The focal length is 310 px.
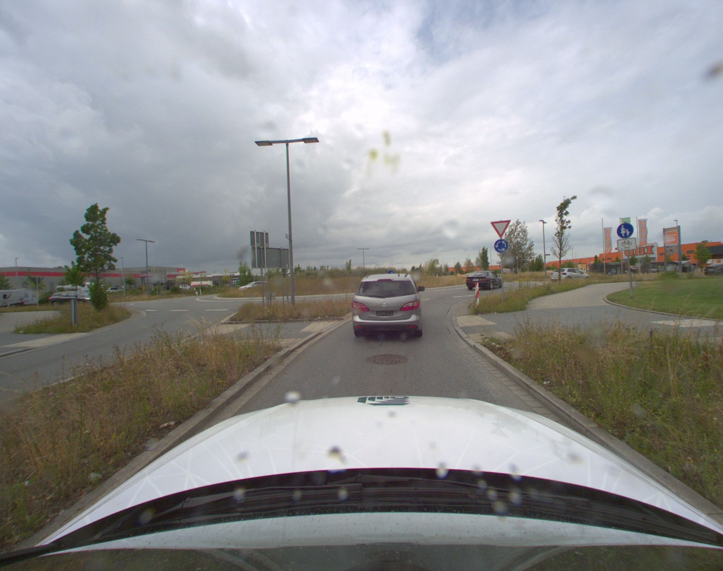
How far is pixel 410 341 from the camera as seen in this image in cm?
711

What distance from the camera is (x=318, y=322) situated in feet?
35.3

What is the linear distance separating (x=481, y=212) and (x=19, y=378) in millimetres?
14292

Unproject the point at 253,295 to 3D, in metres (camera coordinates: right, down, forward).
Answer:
(-9.10, 0.85, 27.34)

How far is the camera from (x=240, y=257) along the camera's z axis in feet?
215

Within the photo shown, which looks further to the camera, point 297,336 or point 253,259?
point 253,259

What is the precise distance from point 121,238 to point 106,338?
12068 millimetres

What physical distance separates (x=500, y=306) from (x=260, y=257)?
32.4 ft

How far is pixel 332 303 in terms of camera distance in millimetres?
13938

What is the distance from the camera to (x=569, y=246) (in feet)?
67.8

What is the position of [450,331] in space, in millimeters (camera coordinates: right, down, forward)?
(2380, 1203, 8252)

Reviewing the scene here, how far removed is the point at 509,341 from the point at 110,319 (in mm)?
16602

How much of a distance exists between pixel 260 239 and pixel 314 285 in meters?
14.3

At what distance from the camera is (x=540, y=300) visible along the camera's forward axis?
44.0 ft

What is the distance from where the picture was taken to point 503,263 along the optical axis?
59.1m

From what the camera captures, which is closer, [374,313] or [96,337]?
[374,313]

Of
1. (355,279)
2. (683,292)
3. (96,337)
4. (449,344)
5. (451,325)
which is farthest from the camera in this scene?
(355,279)

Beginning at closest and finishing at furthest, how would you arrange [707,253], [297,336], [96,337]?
[297,336] → [96,337] → [707,253]

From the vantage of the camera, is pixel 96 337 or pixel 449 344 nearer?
pixel 449 344

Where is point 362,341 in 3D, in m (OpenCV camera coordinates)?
(0.06, 1.30, 7.39)

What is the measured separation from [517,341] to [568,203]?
1919 cm

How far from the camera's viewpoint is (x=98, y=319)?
13.6 metres

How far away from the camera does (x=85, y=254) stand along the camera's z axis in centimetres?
1877
